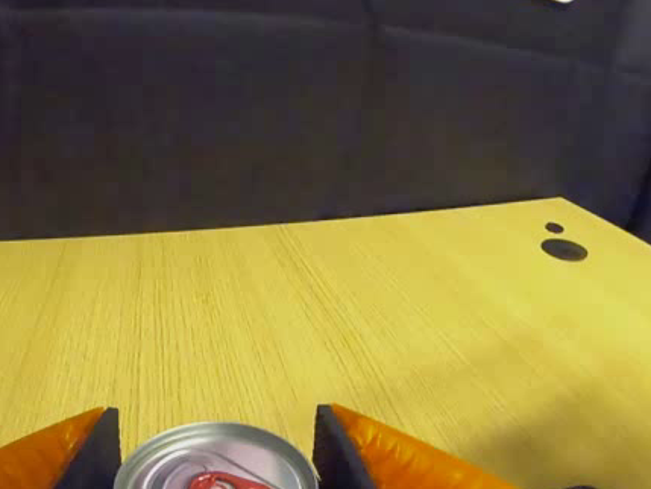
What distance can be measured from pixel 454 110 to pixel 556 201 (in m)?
0.252

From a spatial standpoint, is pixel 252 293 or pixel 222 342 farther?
pixel 252 293

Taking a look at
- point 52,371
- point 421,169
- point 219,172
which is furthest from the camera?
point 421,169

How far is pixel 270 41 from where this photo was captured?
15.06 inches

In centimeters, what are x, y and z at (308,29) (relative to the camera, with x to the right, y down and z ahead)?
(-0.7, -21.0, 38.6)

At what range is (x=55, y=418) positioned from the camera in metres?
0.245

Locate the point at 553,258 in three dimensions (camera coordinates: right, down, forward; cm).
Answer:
(24.7, 2.1, 48.4)

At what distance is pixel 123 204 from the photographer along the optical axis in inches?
17.08

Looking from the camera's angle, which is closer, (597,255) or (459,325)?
(459,325)

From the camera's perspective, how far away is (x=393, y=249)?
0.483 m

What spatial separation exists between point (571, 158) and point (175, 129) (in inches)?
19.60

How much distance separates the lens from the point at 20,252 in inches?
15.84

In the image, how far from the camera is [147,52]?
0.351 m

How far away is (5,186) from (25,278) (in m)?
0.103

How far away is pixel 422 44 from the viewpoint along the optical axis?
0.426 meters

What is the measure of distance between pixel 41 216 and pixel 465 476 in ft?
1.448

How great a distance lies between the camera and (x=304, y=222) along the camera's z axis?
51.5 centimetres

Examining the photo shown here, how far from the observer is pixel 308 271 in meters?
0.441

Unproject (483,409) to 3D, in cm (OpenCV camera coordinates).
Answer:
(10.9, 12.3, 29.6)

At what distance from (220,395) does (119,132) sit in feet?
0.881

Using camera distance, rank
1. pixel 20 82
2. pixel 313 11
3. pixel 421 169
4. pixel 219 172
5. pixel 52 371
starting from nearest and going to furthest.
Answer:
pixel 52 371 → pixel 20 82 → pixel 313 11 → pixel 219 172 → pixel 421 169

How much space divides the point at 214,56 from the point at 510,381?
37.2cm

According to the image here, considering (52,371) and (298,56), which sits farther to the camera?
(298,56)
